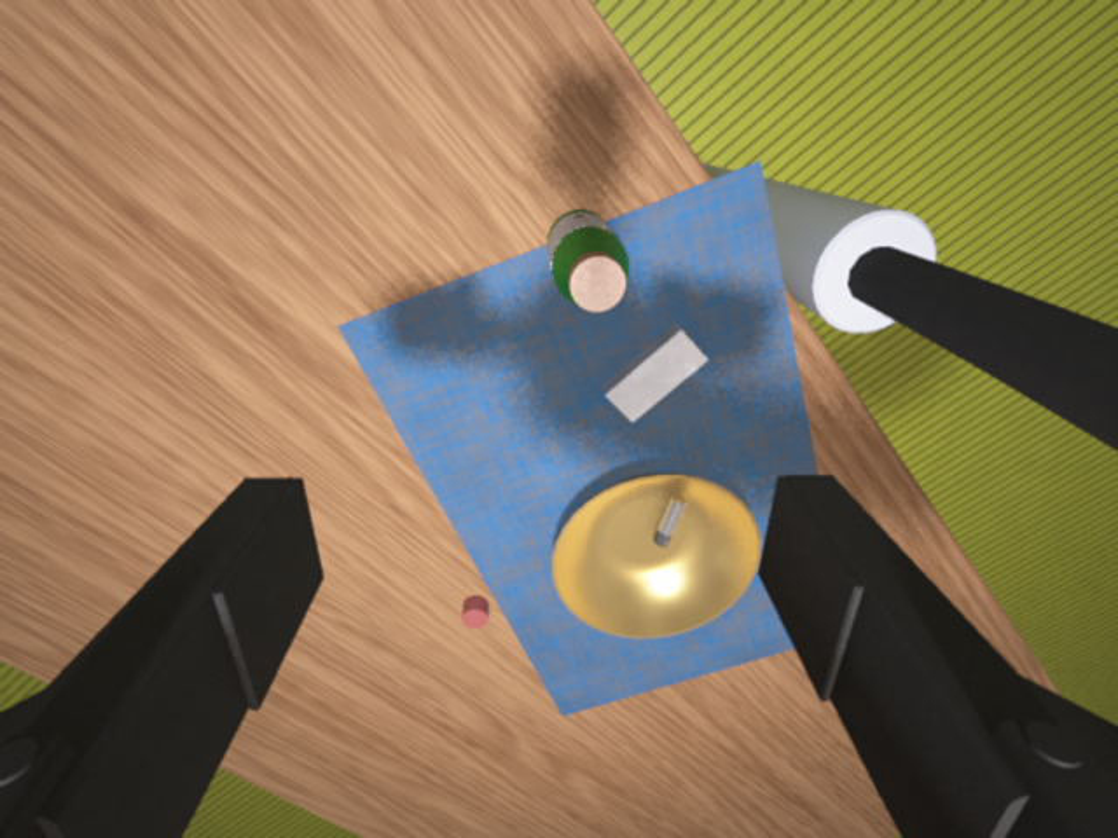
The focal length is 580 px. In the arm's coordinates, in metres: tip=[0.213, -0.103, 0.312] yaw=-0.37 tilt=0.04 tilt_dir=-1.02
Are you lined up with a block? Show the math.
Block: pixel (654, 372)
Going straight down, the gripper lands at: (528, 230)
Offset right in the image ≈ 0.096 m
Offset up in the image ≈ -0.103 m
Image right, in the arm's axes = (cos(yaw), sin(yaw)) = (cos(-0.37), sin(-0.37)) = (0.932, -0.362)
Image up, in the arm's axes = (-sin(yaw), cos(yaw)) = (0.362, 0.932)
Move = offset right * image right + offset up * image up = 0.096 * (0.932, -0.362) + (-0.103) * (0.362, 0.932) = (0.052, -0.131) m
Target = tip + move = (0.213, -0.103) + (0.052, -0.131) = (0.265, -0.234) m
Length of the move = sqrt(0.052^2 + (-0.131)^2) = 0.141 m
Lined up (within 0.02 m)? 0.141 >= 0.02, so no
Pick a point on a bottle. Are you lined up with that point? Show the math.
Bottle: pixel (587, 261)
Going straight down, the gripper lands at: (528, 230)
Offset right in the image ≈ 0.031 m
Offset up in the image ≈ 0.004 m
Image right, in the arm's axes = (cos(yaw), sin(yaw)) = (cos(-0.37), sin(-0.37)) = (0.932, -0.362)
Image up, in the arm's axes = (-sin(yaw), cos(yaw)) = (0.362, 0.932)
Move = offset right * image right + offset up * image up = 0.031 * (0.932, -0.362) + 0.004 * (0.362, 0.932) = (0.030, -0.007) m
Target = tip + move = (0.213, -0.103) + (0.030, -0.007) = (0.243, -0.110) m
Length of the move = sqrt(0.030^2 + (-0.007)^2) = 0.031 m
Lined up (within 0.02 m)? 0.031 >= 0.02, so no
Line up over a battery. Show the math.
Battery: pixel (669, 521)
Going straight down, the gripper lands at: (528, 230)
Offset right in the image ≈ 0.121 m
Offset up in the image ≈ -0.247 m
Image right, in the arm's axes = (cos(yaw), sin(yaw)) = (cos(-0.37), sin(-0.37)) = (0.932, -0.362)
Image up, in the arm's axes = (-sin(yaw), cos(yaw)) = (0.362, 0.932)
Move = offset right * image right + offset up * image up = 0.121 * (0.932, -0.362) + (-0.247) * (0.362, 0.932) = (0.023, -0.274) m
Target = tip + move = (0.213, -0.103) + (0.023, -0.274) = (0.236, -0.377) m
Length of the move = sqrt(0.023^2 + (-0.274)^2) = 0.275 m
Lined up already (within 0.02 m)? 0.275 >= 0.02, so no
